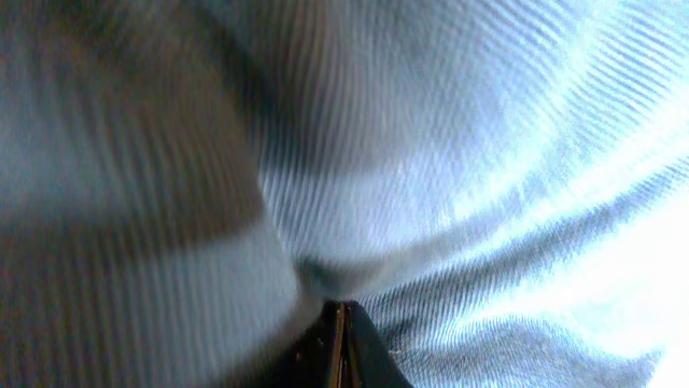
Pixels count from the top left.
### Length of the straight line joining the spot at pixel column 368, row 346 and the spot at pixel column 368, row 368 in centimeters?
Best guess: 0.7 centimeters.

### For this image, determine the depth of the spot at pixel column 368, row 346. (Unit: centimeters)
Depth: 6.7 centimeters.

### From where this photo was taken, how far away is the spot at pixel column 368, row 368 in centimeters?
Roughly 5.9 centimeters.

